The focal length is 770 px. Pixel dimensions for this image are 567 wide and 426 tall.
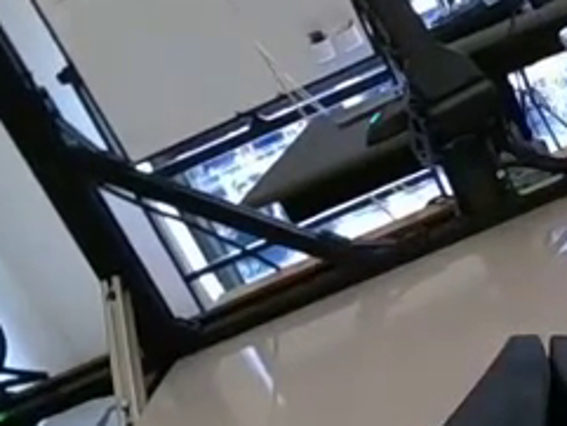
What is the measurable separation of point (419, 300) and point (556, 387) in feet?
1.96

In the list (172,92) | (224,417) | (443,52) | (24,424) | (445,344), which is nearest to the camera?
(445,344)

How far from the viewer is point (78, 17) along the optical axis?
3.60 meters

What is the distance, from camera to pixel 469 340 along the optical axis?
54.6cm

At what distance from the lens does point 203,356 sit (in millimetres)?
820

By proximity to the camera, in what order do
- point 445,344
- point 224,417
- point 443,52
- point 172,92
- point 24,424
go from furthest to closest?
1. point 172,92
2. point 24,424
3. point 443,52
4. point 224,417
5. point 445,344

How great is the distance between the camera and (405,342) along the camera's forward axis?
1.965ft

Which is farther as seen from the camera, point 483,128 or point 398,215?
point 398,215

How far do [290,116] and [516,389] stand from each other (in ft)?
11.55

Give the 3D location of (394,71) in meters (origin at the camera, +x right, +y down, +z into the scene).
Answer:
(0.113, -0.143, 0.778)

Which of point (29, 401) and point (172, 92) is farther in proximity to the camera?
point (172, 92)

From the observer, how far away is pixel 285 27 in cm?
344.9

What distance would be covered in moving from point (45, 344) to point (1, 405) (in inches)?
133.65

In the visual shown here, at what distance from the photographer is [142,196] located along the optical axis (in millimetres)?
826

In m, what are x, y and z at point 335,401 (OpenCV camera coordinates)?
(0.040, 0.139, 0.568)

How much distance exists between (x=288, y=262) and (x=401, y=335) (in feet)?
0.91

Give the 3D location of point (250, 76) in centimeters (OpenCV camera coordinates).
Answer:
(-12.0, -59.9, 354.0)

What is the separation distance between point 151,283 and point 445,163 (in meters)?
0.32

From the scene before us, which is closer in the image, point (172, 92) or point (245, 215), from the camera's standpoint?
point (245, 215)

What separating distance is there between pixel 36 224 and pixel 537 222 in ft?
11.68

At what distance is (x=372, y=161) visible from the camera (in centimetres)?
107.6

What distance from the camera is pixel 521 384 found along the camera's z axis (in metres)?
0.08

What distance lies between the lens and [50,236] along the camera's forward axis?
13.127ft
